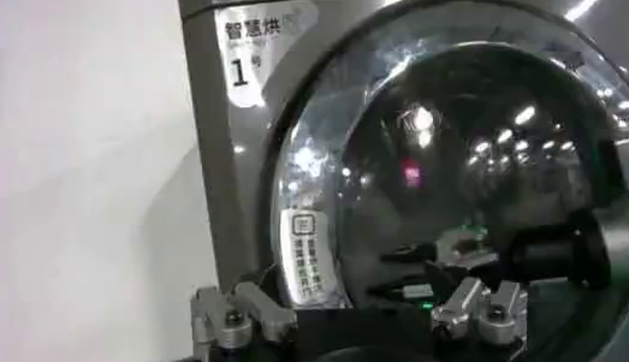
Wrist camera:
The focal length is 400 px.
**How far into the scene is the spot at pixel <538, 110>, counting from the camera? I need it in metres. Number only.**
0.536

**How far into the scene is the spot at pixel <440, 90>, counting from the camera? I need it in metres. Number only.**
0.524

**How far into the scene is the spot at pixel <533, 124>, counting from the camera? I need it in metres. Number only.**
0.535

**How far into the scene is the spot at pixel <312, 250>, counting from the camera? I need it in metres. Number only.**
0.475

**How far into the scene is the spot at pixel <268, 40>, counting from the camera? I need it in metres. Number only.**
0.493

**How far into the scene is the spot at pixel <580, 298>, counting from the camera? I need it in metres. Number only.**
0.524

